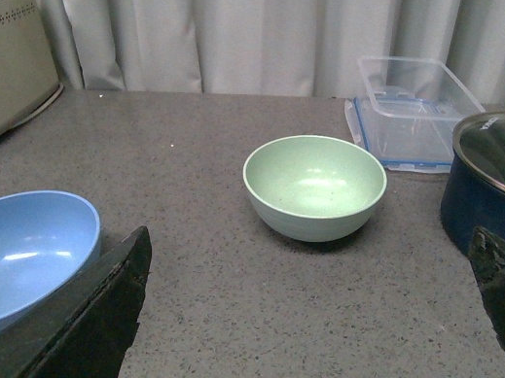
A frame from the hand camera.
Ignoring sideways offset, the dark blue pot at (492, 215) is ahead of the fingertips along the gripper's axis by 16.9 centimeters.
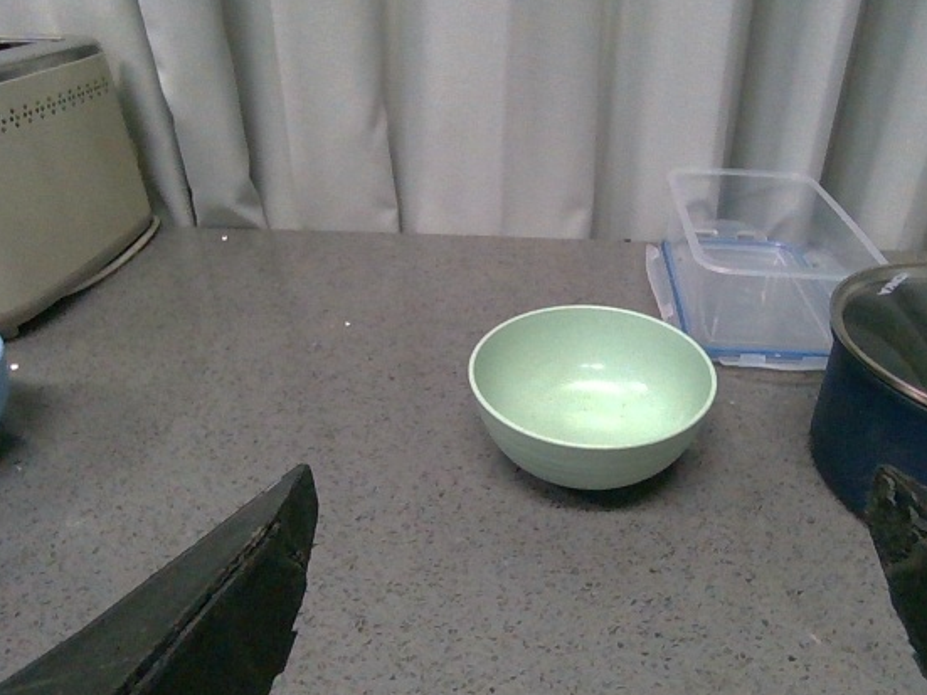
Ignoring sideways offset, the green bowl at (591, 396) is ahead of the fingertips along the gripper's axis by 27.2 centimeters.
